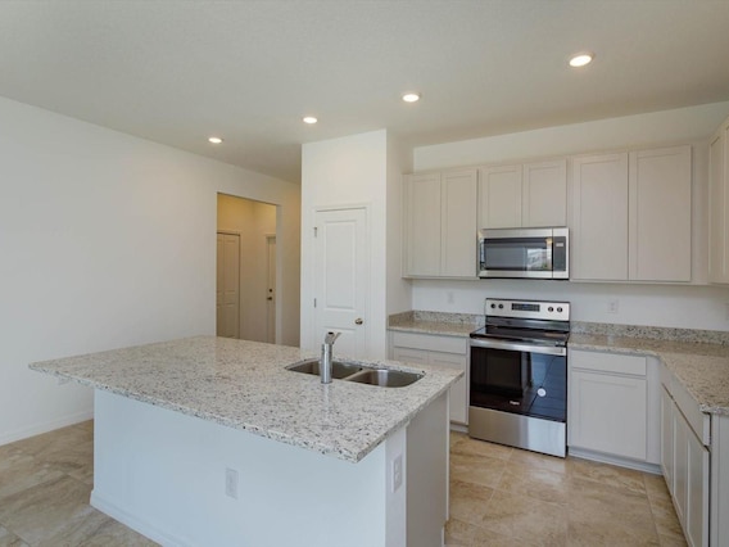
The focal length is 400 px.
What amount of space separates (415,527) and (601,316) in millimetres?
2516

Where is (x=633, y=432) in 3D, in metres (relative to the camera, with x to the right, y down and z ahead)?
(1.89, 1.11, 2.70)

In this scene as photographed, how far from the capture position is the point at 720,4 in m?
1.79

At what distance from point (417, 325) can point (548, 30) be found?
8.28 ft

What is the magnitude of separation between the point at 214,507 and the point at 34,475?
177cm

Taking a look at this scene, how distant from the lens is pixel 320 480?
1.57 m

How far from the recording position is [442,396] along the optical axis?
6.48 ft

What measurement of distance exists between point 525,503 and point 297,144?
3604 mm

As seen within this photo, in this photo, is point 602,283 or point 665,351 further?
point 602,283

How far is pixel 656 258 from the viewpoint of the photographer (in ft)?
9.27

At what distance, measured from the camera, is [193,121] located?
11.4 feet

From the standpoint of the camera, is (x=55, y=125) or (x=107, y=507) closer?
(x=107, y=507)

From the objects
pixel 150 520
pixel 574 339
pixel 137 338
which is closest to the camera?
pixel 150 520

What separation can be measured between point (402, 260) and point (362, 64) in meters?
1.90

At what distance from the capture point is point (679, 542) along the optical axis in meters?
2.02

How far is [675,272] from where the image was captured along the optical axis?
9.09 ft

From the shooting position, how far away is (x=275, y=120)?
340cm

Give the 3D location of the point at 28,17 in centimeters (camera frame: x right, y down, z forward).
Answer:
(-172, -132, 210)

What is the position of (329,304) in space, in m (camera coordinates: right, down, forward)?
(-0.34, 0.31, 3.94)

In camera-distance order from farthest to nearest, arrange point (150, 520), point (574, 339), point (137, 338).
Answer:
point (137, 338) → point (574, 339) → point (150, 520)

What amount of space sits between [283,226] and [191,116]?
2.55 metres

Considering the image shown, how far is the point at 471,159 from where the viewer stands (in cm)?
385

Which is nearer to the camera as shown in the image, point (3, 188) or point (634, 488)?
point (634, 488)
